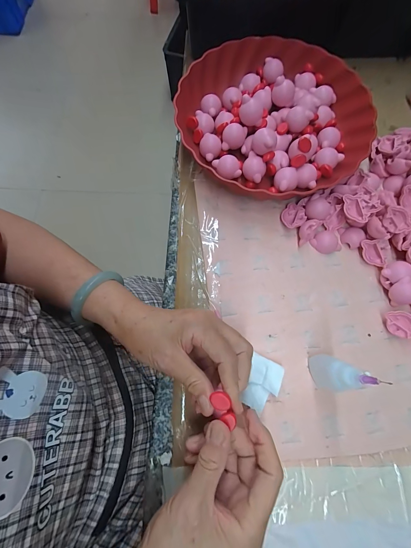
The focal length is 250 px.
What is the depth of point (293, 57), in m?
0.306
